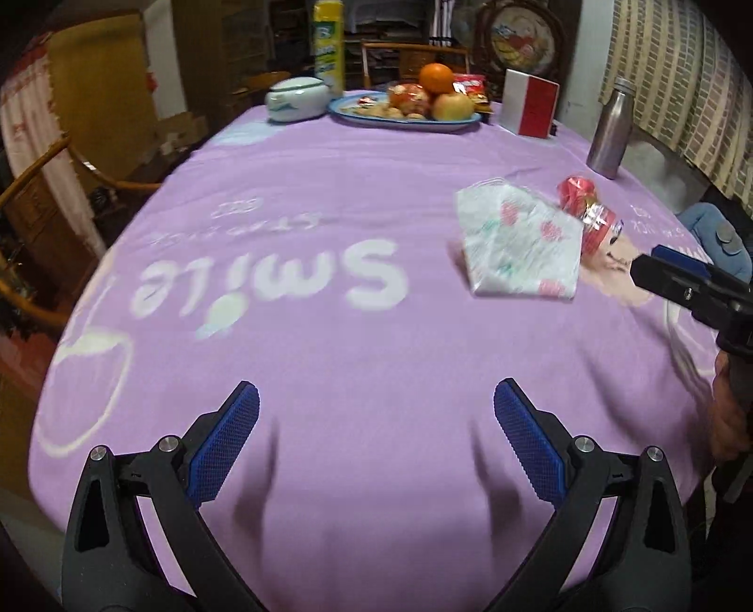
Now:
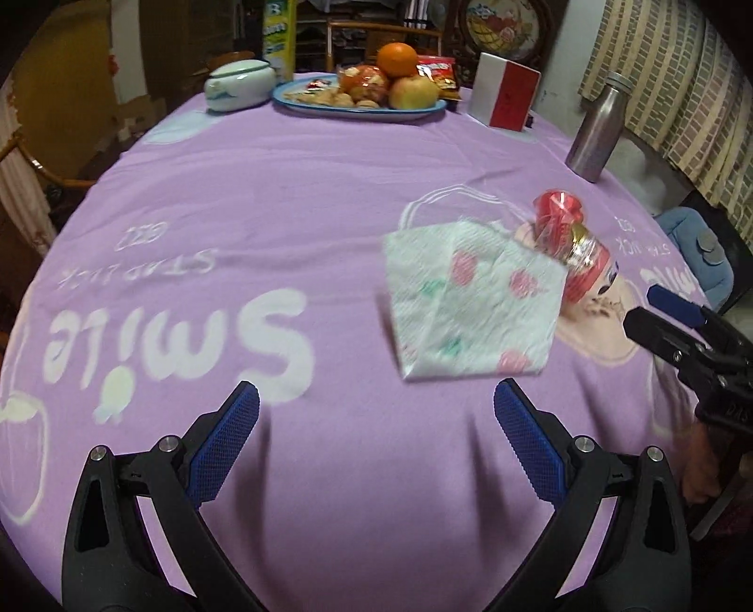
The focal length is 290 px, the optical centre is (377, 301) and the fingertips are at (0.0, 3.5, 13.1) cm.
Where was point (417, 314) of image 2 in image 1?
[481, 243]
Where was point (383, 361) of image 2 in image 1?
[457, 283]
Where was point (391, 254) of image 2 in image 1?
[461, 204]
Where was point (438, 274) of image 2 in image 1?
[493, 217]
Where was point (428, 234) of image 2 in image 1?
[484, 191]
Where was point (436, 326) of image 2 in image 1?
[494, 251]
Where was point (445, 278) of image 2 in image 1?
[498, 219]
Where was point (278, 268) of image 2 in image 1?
[370, 226]
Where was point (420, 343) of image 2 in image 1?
[484, 263]
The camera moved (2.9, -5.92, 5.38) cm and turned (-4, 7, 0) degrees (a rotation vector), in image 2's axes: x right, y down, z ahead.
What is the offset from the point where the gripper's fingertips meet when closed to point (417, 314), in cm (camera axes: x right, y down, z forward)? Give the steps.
In image 1: (481, 243)
Lens distortion: small
With the camera's turn undone = (481, 243) rotated by (4, -7, 0) degrees = (444, 224)
Disparity in y = 224 − 314 = -90 px
Pixels from centre = 224 − 301 = -77 px
Depth = (focal length × move down − pixels from centre × move ahead) / disparity = (290 × (-5.92) − (-77) × 5.38) / (-90) = (-1716.8 − (-414.26)) / (-90) = -1302.54 / (-90) = 14.5 cm
Right of the camera = (x − centre x) × depth / focal length = (417 − 377) × 14.5 / 290 = 2.0 cm
Down from the camera = (y − centre y) × depth / focal length = (314 − 301) × 14.5 / 290 = 0.7 cm
Offset = (right, down, depth) − fingertips = (2.0, 0.7, 14.5) − (0.0, 3.5, 13.1) = (2.0, -2.8, 1.4) cm
Would closing now pinch that exact spot? no
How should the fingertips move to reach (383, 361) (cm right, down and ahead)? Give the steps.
In image 1: (457, 283)
Lens distortion: small
With the camera's turn undone = (457, 283) rotated by (4, -7, 0) degrees = (420, 263)
Disparity in y = 263 − 361 = -98 px
Pixels from centre = 263 − 301 = -38 px
Depth = (focal length × move down − pixels from centre × move ahead) / disparity = (290 × (-5.92) − (-38) × 5.38) / (-98) = (-1716.8 − (-204.44)) / (-98) = -1512.36 / (-98) = 15.4 cm
Right of the camera = (x − centre x) × depth / focal length = (383 − 377) × 15.4 / 290 = 0.3 cm
Down from the camera = (y − centre y) × depth / focal length = (361 − 301) × 15.4 / 290 = 3.2 cm
Offset = (right, down, depth) − fingertips = (0.3, 3.2, 15.4) − (0.0, 3.5, 13.1) = (0.3, -0.3, 2.3) cm
Would closing now pinch that exact spot? no
